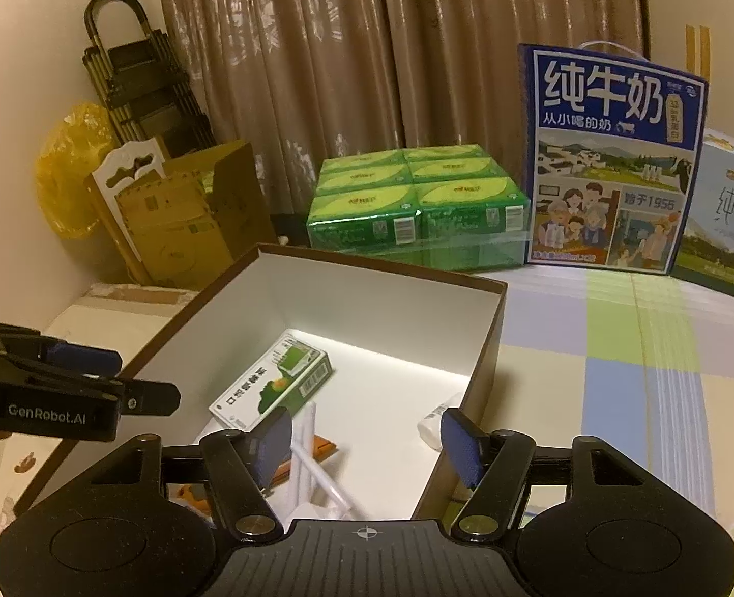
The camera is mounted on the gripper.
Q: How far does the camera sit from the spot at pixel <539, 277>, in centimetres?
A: It's about 45.0 centimetres away.
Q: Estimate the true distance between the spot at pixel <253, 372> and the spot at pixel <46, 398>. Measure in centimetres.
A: About 25.3 centimetres, straight-line.
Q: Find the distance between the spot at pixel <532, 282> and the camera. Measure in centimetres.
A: Close to 44.4 centimetres.
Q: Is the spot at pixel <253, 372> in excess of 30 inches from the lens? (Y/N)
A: N.
